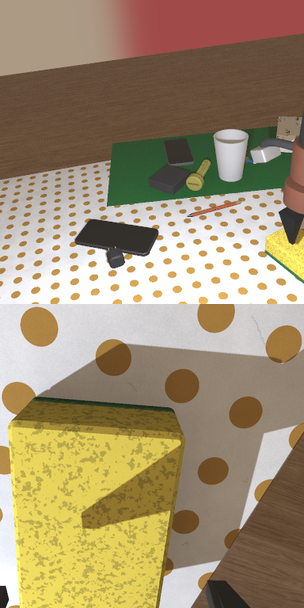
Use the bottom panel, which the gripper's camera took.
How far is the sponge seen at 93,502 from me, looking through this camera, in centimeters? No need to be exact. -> Maybe 14 cm.
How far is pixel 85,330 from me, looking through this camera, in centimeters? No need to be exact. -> Maybe 14 cm.
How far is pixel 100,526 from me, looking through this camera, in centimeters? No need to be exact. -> Maybe 14 cm.
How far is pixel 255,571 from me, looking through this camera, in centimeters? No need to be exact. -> Maybe 123 cm.
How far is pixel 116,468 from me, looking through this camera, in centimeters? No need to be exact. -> Maybe 13 cm.
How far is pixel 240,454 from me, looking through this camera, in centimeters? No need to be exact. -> Maybe 17 cm.
